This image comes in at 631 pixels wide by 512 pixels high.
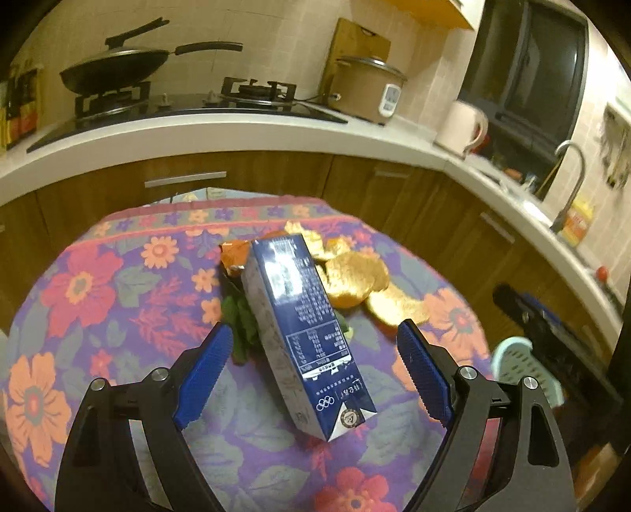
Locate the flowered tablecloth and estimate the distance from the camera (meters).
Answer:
(118, 300), 0.185 meters

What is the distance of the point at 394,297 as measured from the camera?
247mm

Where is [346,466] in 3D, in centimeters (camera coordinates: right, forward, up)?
(2.3, 13.3, -15.5)

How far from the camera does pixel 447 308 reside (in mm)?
281

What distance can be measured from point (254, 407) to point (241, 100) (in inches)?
25.07

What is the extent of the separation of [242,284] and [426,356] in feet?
0.465

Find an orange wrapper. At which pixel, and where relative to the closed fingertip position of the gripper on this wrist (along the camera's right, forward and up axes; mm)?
(232, 256), offset (-79, 89, 39)

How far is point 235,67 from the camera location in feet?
2.138

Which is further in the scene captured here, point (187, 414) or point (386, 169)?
point (386, 169)

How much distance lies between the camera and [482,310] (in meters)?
0.673

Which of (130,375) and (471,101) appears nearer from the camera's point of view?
(130,375)

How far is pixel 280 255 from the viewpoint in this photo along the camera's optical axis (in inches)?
6.13

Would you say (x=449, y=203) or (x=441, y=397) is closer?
(x=441, y=397)

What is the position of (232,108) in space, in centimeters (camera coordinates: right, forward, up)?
(-16.1, 37.8, 29.2)

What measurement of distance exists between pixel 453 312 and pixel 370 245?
0.490 ft

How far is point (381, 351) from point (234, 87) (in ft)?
2.325

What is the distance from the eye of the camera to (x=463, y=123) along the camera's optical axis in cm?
72.2

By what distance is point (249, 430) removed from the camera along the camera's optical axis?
0.467ft

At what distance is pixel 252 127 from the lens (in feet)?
1.130
